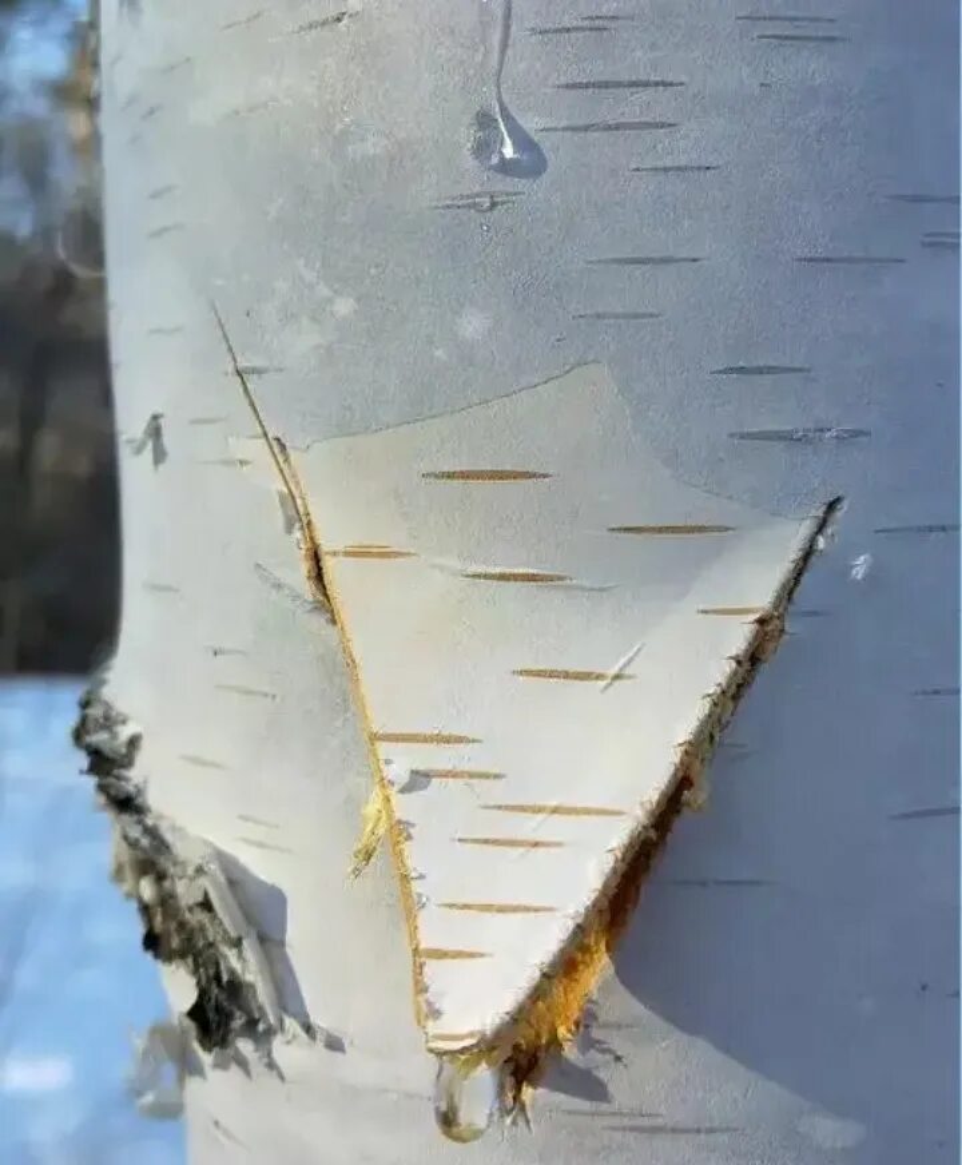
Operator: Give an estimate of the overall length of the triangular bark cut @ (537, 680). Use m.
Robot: 0.07
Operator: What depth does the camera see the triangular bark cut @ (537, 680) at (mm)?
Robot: 171
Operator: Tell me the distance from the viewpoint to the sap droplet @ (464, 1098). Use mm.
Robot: 171
